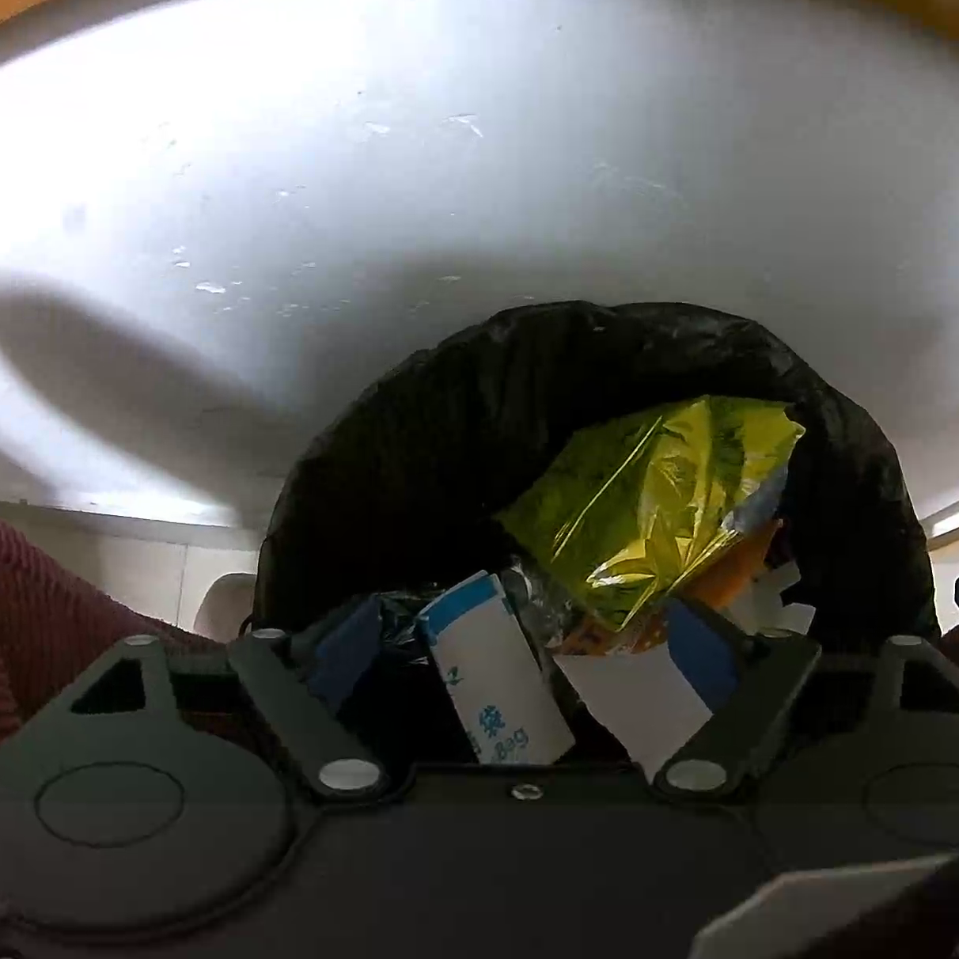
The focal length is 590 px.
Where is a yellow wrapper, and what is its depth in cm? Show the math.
Location: (629, 509)
Edge pixels: (560, 582), (743, 399)
Apparent span = sqrt((743 - 560)**2 + (582 - 399)**2) = 259 px
Physical span ~ 12.0 cm
Depth = focal length * physical span / apparent span = 590 * 12.0 / 259 = 27.3 cm
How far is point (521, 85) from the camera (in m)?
0.152
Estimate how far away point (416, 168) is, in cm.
18.2
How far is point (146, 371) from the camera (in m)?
0.293
